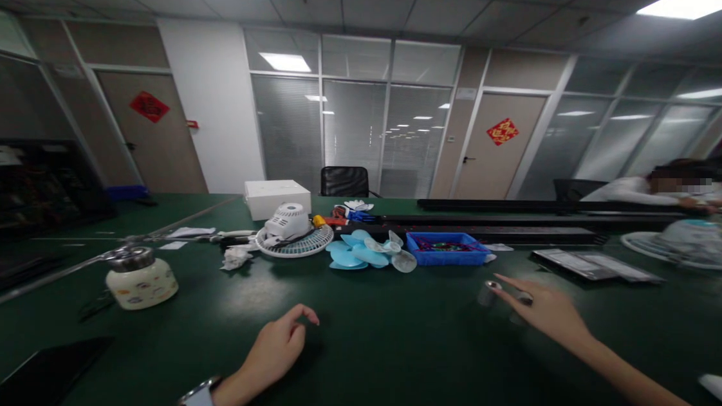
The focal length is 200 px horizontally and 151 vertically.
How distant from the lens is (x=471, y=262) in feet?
1.76

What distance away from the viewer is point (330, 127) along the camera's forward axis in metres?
3.12

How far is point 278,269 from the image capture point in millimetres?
508

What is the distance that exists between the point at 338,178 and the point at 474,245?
4.727ft

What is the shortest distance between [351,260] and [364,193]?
4.876ft

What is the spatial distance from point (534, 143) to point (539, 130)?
0.28 meters

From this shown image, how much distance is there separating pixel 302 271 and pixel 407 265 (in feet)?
0.87

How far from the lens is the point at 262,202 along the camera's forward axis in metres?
0.78

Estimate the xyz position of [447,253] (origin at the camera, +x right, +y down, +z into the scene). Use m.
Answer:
(0.226, 0.177, 0.520)

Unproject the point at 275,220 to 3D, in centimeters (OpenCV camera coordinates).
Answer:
(-22.0, 6.0, 52.6)

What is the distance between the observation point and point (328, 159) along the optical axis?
3.67 metres

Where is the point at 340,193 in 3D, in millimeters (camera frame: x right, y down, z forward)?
(-179, -115, 1819)

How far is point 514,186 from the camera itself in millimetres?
3535

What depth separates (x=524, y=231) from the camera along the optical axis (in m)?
0.70

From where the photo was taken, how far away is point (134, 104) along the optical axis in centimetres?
295.7

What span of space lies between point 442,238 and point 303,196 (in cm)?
57.8

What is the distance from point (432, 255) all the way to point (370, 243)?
0.17 meters

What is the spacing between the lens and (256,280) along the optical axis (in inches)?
18.10
